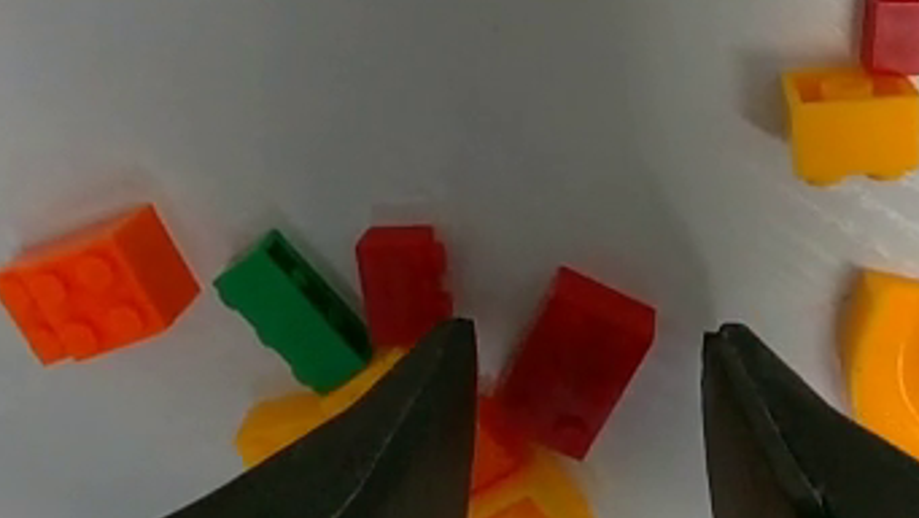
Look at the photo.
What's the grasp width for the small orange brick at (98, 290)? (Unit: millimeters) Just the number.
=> 17
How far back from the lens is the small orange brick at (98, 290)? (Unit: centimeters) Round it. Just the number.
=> 15
